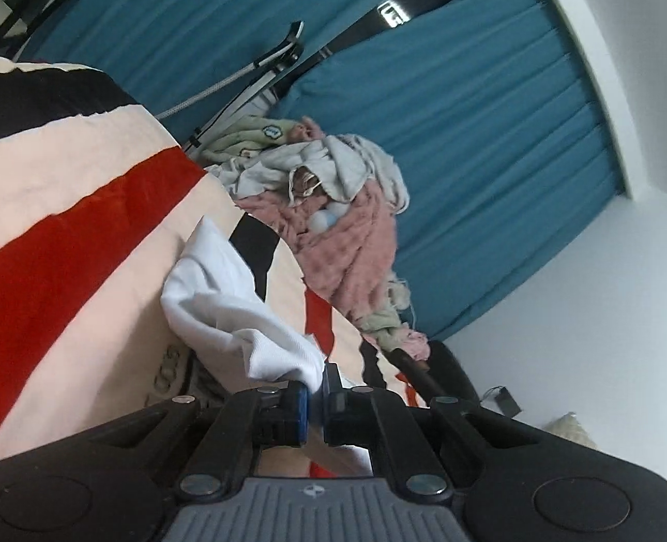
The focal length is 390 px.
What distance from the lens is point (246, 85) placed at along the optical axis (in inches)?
51.37

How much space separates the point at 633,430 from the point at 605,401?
21.7 cm

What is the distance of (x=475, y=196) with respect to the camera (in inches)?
77.66

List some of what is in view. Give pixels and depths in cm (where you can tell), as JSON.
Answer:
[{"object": "white garment", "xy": [229, 313]}, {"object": "striped blanket", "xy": [28, 240], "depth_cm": 24.6}]

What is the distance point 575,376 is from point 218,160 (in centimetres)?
192.9

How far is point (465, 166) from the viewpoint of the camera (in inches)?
74.75

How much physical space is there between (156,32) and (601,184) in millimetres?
2647

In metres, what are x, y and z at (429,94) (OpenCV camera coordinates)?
(0.466, -0.845, 1.691)

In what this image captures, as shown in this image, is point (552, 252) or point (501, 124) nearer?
point (501, 124)

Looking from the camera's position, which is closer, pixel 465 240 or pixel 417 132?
pixel 417 132

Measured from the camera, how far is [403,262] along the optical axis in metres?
2.082

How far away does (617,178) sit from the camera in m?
2.064

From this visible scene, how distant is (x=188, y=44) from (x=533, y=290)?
2282mm

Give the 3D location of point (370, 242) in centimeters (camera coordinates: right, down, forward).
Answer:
(13.3, -10.3, 139.5)

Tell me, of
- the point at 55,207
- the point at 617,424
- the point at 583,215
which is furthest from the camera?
the point at 583,215

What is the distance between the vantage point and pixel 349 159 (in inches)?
55.68

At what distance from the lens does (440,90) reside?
1.687 m

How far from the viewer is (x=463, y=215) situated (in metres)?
2.004
